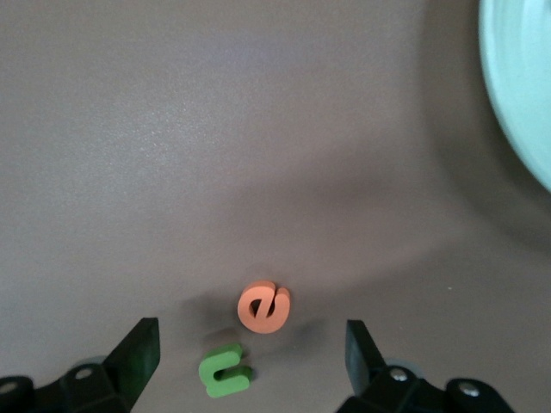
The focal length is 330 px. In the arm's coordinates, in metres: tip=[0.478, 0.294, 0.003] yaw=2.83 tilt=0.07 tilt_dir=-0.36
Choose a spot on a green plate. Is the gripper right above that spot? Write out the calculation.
Green plate: pixel (521, 86)
Where the gripper would land: (257, 323)
Error right in the picture: about 0.116 m
Error up in the picture: about 0.112 m
Picture right, in the arm's axes = (cos(yaw), sin(yaw)) = (cos(2.83), sin(2.83)) = (-0.952, 0.307)
Picture up, in the arm's axes = (-sin(yaw), cos(yaw)) = (-0.307, -0.952)
Move = error right * picture right + error up * picture up = 0.116 * (-0.952, 0.307) + 0.112 * (-0.307, -0.952) = (-0.145, -0.071) m
Target = tip + move = (0.478, 0.294) + (-0.145, -0.071) = (0.333, 0.223) m
Distance to move = sqrt((-0.145)^2 + (-0.071)^2) = 0.161 m
Lined up (within 0.02 m)? 0.161 >= 0.02, so no
